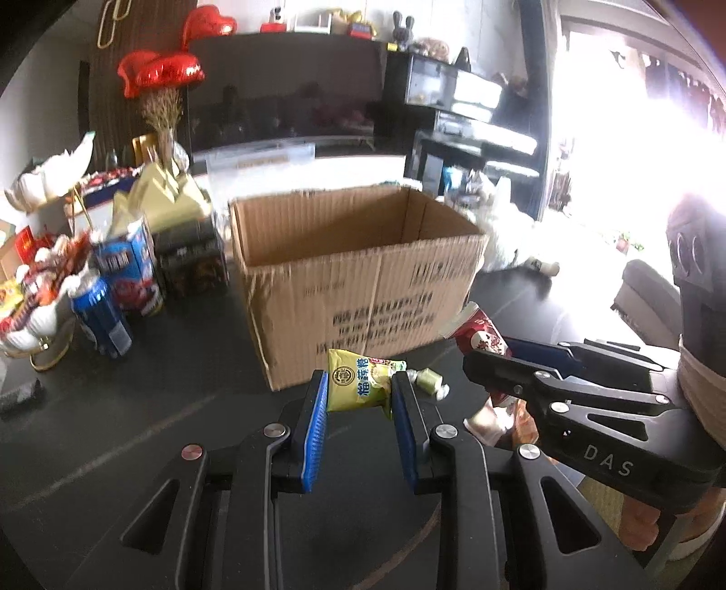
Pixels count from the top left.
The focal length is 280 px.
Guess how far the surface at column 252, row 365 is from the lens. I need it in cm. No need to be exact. 29 centimeters
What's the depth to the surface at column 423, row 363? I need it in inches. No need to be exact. 12 inches
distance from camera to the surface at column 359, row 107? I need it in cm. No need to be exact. 141 centimeters
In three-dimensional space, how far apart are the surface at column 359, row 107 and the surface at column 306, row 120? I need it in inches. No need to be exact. 14 inches
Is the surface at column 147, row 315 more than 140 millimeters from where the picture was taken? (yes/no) yes
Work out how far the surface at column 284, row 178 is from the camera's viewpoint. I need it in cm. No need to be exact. 46 centimeters
